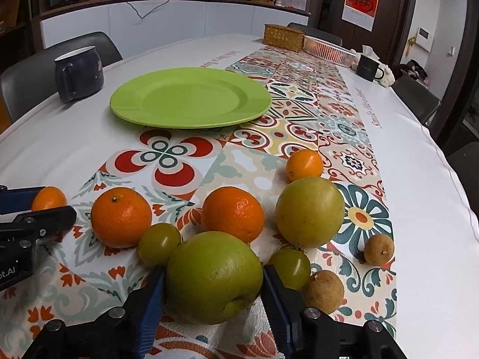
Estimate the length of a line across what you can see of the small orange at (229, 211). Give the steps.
Actual span ≈ 3.8 cm
Endpoints: (203, 204), (263, 221)
Span in pixels = √((263 − 203)² + (221 − 204)²) = 62 px
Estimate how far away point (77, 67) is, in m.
0.26
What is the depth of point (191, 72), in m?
0.33
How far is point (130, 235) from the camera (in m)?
0.13
